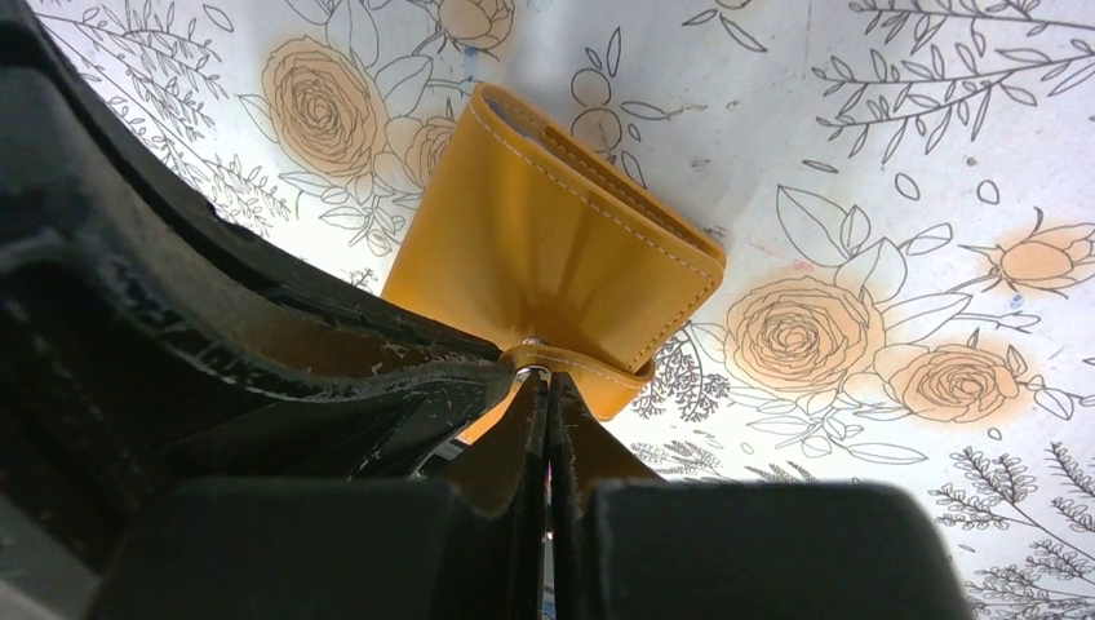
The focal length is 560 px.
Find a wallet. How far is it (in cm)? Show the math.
Pixel: (549, 261)
Edges: (429, 185), (678, 326)
Size in the image = sqrt((678 - 429)^2 + (326 - 185)^2) = 286 px
Physical size ≈ 7.2 cm
Distance from the camera = focal length * physical size / size in the image = 560 * 7.2 / 286 = 14.1 cm
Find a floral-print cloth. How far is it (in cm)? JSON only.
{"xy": [860, 132], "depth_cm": 11.9}
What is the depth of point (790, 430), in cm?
17.2
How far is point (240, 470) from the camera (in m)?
0.082
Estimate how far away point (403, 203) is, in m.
0.168
